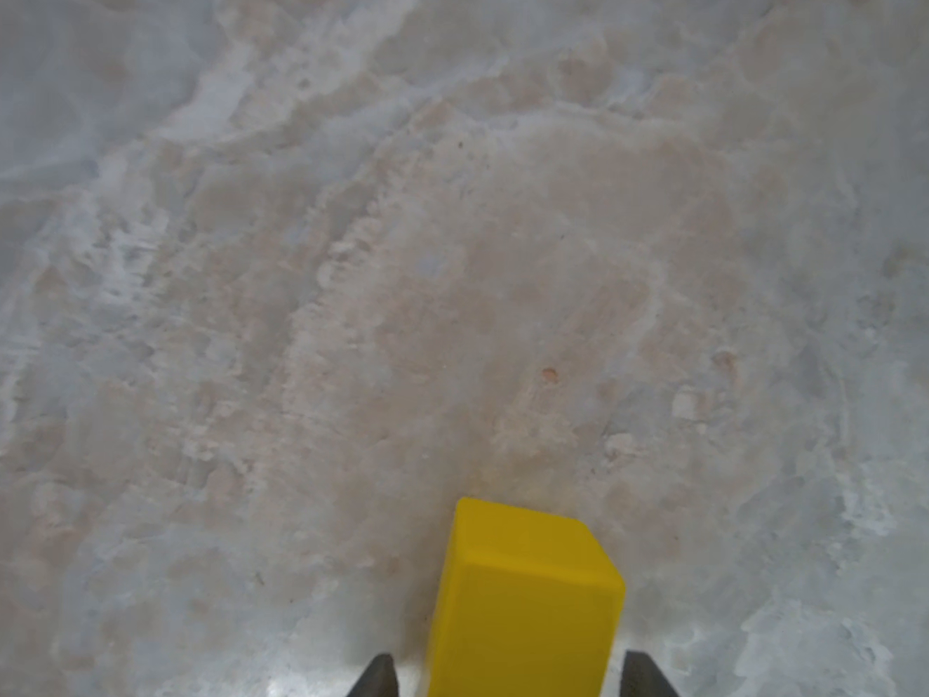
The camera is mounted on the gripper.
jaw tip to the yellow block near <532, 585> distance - 3 centimeters.
